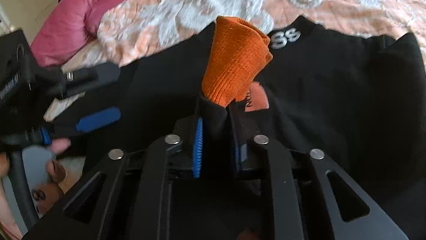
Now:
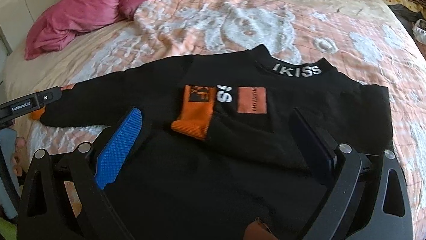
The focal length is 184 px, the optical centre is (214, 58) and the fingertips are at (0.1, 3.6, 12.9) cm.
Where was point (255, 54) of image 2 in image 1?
[205, 37]
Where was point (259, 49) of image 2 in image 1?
[208, 29]
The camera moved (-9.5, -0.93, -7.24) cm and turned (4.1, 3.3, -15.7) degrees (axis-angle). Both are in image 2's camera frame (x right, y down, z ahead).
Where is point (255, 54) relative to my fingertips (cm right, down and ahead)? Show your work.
In image 1: (205, 37)
Lens distortion: small
Corrected for the turn = (205, 37) rotated by (-4.1, -3.3, 15.7) degrees = (199, 47)
Shift in x = 199 − 255 = -56 px
Pixels from centre = 199 − 214 = -15 px
Depth = (focal length × move right − pixels from centre × move ahead) ÷ shift = (184 × (-9.5) − (-15) × (-7.24)) ÷ (-56) = (-1748 − 108.6) ÷ (-56) = -1856.6 ÷ (-56) = 33.2 cm
Right of the camera = (x − centre x) × depth ÷ focal length = (255 − 214) × 33.2 ÷ 184 = 7.4 cm
Down from the camera = (y − centre y) × depth ÷ focal length = (54 − 58) × 33.2 ÷ 184 = -0.7 cm
Offset = (right, down, depth) − fingertips = (7.4, -0.7, 33.2) − (0.1, 3.6, 12.9) = (7.3, -4.3, 20.3) cm
Between the fingers? no
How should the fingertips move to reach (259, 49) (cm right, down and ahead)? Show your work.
In image 1: (208, 29)
Lens distortion: small
Corrected for the turn = (208, 29) rotated by (-4.1, -3.3, 15.7) degrees = (204, 40)
Shift in x = 204 − 259 = -55 px
Pixels from centre = 204 − 214 = -10 px
Depth = (focal length × move right − pixels from centre × move ahead) ÷ shift = (184 × (-9.5) − (-10) × (-7.24)) ÷ (-55) = (-1748 − 72.4) ÷ (-55) = -1820.4 ÷ (-55) = 33.1 cm
Right of the camera = (x − centre x) × depth ÷ focal length = (259 − 214) × 33.1 ÷ 184 = 8.1 cm
Down from the camera = (y − centre y) × depth ÷ focal length = (49 − 58) × 33.1 ÷ 184 = -1.6 cm
Offset = (right, down, depth) − fingertips = (8.1, -1.6, 33.1) − (0.1, 3.6, 12.9) = (8.0, -5.2, 20.2) cm
Between the fingers? no
